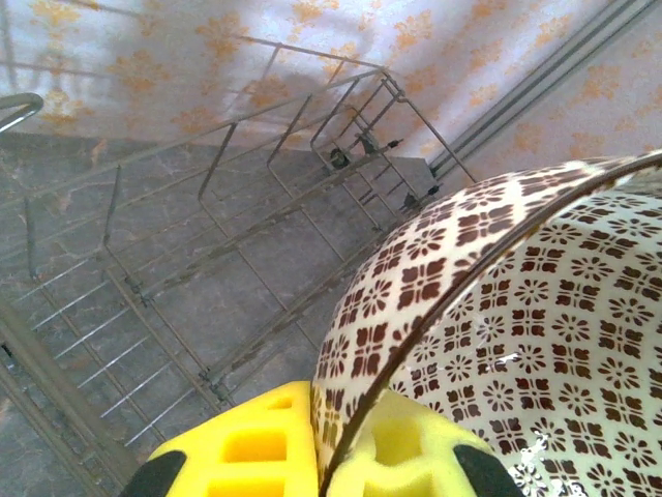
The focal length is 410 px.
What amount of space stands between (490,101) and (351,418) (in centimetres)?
72.8

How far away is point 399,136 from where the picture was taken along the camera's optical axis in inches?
26.88

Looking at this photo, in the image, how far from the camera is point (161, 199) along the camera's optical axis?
46.6cm

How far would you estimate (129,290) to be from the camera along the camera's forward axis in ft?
1.33

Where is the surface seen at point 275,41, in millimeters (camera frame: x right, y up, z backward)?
(-53, 220, -429)

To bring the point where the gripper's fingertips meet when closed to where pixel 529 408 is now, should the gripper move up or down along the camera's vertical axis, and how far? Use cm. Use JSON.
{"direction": "down", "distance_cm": 1.8}

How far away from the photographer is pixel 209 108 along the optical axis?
1.584 feet

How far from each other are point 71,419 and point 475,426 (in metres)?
0.34

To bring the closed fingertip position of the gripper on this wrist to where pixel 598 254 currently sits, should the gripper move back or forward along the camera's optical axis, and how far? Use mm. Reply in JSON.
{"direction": "forward", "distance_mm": 20}

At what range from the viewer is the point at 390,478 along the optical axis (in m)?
0.06

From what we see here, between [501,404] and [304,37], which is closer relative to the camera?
[501,404]

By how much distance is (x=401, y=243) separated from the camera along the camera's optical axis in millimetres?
76

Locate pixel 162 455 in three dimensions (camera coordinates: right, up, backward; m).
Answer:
(-0.025, -0.031, -0.061)

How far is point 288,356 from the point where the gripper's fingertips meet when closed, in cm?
37.6

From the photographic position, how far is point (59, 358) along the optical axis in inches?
13.78

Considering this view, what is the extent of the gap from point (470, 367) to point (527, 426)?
0.03 meters

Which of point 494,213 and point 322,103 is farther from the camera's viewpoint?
point 322,103

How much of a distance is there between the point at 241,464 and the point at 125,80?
0.45m

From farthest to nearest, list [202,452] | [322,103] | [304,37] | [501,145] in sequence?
[501,145], [322,103], [304,37], [202,452]

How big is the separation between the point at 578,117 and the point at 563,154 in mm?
57

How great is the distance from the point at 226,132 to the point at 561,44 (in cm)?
50.2

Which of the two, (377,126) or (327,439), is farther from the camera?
(377,126)

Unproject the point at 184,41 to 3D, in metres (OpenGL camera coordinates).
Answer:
(-0.138, 0.203, -0.394)

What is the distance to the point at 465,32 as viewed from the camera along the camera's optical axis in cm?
50.9

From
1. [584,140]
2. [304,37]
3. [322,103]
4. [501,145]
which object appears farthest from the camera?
[501,145]

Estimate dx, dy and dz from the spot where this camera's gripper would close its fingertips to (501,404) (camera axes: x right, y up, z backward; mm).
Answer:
(57, -17, -41)

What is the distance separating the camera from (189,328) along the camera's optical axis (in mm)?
417
